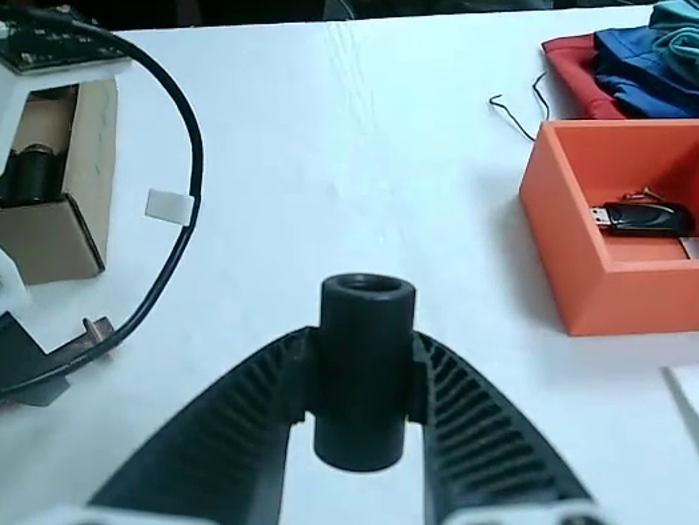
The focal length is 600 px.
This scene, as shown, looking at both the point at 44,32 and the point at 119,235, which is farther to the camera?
the point at 119,235

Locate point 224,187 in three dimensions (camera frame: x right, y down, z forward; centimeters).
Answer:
(-6.9, -4.2, 33.8)

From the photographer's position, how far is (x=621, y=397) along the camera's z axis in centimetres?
25.5

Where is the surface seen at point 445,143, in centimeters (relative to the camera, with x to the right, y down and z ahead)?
(5.9, -7.3, 36.4)

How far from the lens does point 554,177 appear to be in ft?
0.939

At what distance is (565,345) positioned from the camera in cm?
27.2

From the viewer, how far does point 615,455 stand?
0.239 metres

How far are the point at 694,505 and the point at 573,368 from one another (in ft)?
0.225

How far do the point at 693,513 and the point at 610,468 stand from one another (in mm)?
33

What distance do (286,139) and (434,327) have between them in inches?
6.19

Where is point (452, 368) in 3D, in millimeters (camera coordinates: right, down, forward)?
(21, 22, 121)

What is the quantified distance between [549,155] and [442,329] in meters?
0.103

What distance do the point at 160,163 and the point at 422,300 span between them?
0.568 ft

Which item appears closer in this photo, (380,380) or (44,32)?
(380,380)

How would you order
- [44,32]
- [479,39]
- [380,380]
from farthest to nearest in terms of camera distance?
[479,39], [44,32], [380,380]

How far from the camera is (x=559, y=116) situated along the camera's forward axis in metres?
0.382

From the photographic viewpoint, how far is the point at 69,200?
0.260m

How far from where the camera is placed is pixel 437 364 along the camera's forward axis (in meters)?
0.123

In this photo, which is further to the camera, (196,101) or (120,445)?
(196,101)

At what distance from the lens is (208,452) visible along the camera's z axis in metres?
0.096

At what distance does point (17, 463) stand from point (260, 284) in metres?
0.120

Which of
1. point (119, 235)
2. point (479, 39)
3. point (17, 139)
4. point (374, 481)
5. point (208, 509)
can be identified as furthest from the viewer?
point (479, 39)

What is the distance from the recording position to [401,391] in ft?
0.429
